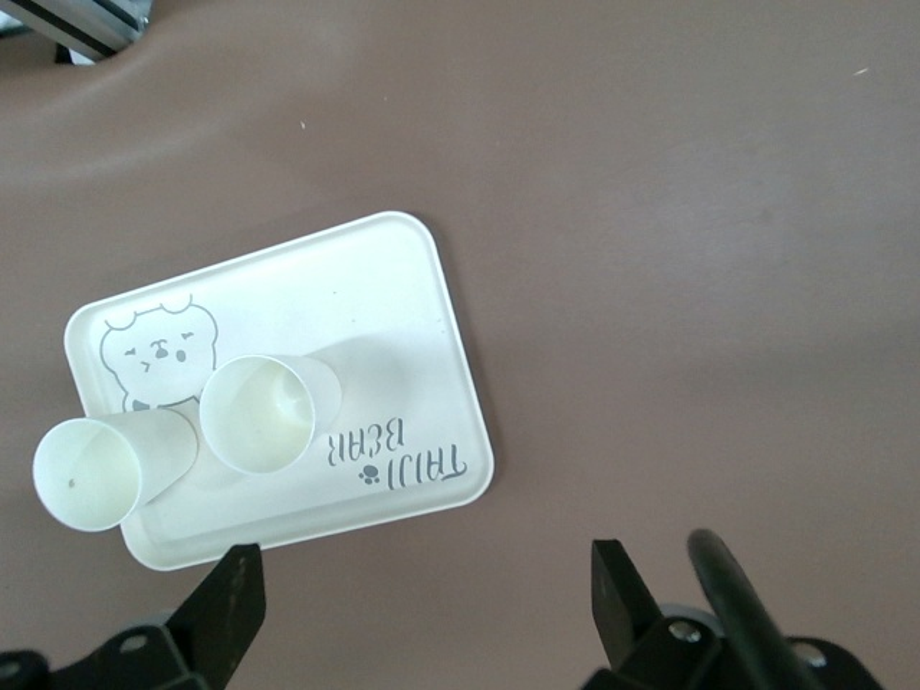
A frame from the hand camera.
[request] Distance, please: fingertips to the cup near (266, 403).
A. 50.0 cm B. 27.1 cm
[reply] B.
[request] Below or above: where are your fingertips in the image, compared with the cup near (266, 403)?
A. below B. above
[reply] A.
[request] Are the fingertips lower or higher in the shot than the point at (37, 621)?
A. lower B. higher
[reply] B.
